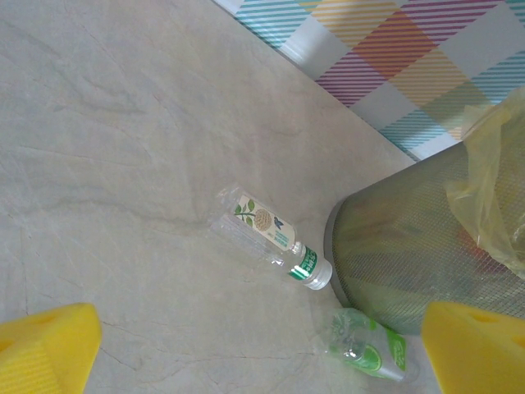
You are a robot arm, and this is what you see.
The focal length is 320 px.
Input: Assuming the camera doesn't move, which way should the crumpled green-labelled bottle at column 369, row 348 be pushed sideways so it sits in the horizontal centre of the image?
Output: left
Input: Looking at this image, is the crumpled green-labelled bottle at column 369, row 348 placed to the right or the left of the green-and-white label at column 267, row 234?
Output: right
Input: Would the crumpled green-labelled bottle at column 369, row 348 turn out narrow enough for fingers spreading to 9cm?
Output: Yes
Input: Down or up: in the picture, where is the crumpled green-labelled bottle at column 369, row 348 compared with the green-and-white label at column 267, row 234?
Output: down
